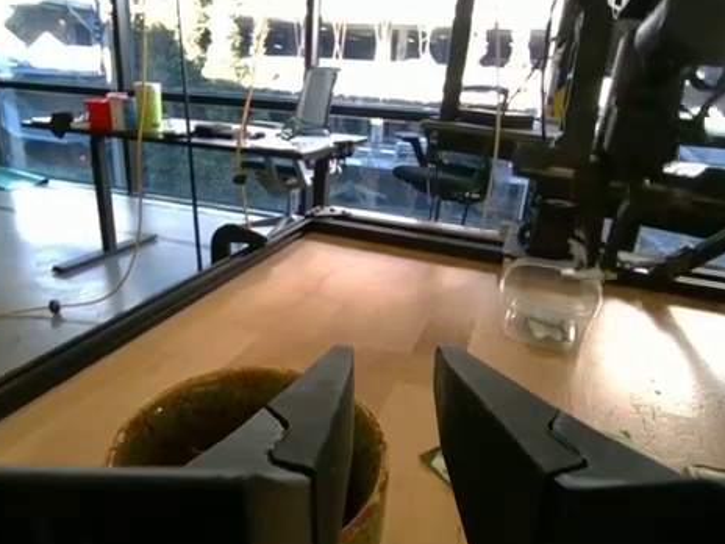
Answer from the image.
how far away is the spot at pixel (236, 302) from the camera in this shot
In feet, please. 1.7
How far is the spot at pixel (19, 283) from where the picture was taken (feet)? 7.1
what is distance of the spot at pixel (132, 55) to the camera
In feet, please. 9.4
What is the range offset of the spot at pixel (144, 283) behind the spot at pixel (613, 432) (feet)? 6.1
